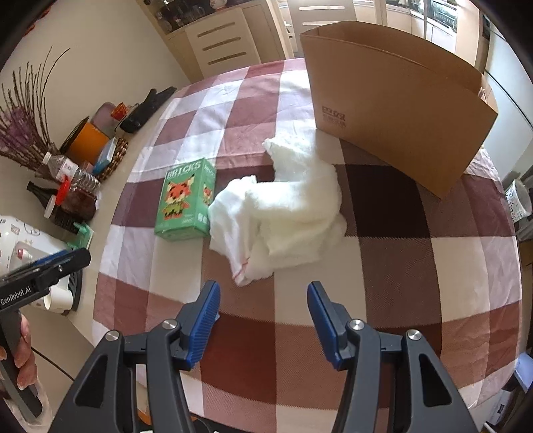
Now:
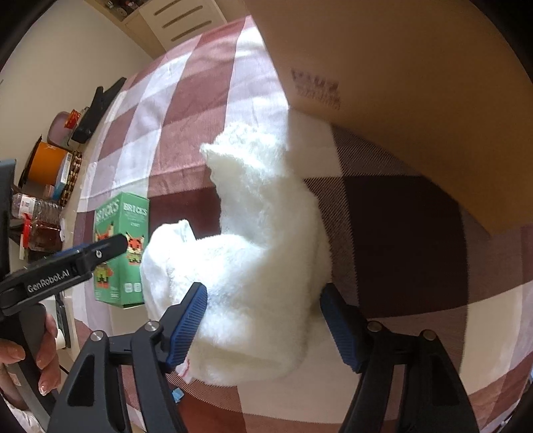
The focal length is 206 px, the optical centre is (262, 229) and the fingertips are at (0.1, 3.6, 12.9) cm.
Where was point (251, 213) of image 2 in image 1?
[297, 173]
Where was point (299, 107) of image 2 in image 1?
[322, 128]
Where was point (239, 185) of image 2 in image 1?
[290, 161]
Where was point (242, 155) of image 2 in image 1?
[291, 147]
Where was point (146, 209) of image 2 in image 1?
[215, 175]
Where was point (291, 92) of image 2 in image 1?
[319, 118]
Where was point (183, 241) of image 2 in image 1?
[253, 184]
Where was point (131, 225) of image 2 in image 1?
[207, 180]
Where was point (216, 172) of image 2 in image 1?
[274, 154]
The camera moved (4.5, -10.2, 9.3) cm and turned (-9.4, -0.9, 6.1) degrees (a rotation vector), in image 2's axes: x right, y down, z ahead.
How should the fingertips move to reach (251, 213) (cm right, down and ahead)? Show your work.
In image 1: (297, 173)
Lens distortion: small
Without the rotation = (297, 173) rotated by (9.4, 0.9, -6.1) degrees = (294, 131)
Parallax in y = 131 - 213 = -82 px
Pixels from centre = 131 - 229 = -98 px
Depth = (focal length * move down - pixels from centre * move ahead) / parallax = (206 * (-10.2) - (-98) * 9.3) / (-82) = (-2101.2 - (-911.4)) / (-82) = -1189.8 / (-82) = 14.5 cm
Right of the camera = (x - centre x) * depth / focal length = (251 - 262) * 14.5 / 206 = -0.8 cm
Down from the camera = (y - centre y) * depth / focal length = (213 - 229) * 14.5 / 206 = -1.1 cm
From the fingertips = (right, down, depth) - fingertips = (-0.8, -1.1, 14.5) - (0.1, 3.6, 12.9) = (-0.9, -4.7, 1.6) cm
Between the fingers? no
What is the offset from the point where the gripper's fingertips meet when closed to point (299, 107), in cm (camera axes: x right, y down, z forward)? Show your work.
In image 1: (322, 128)
Lens distortion: too large to triangulate
Depth ~ 15.6 cm
Right of the camera ~ 3.3 cm
Down from the camera ~ -10.8 cm
From the fingertips = (right, down, depth) - fingertips = (3.3, -10.8, 15.6) - (0.1, 3.6, 12.9) = (3.2, -14.4, 2.7) cm
Between the fingers? no
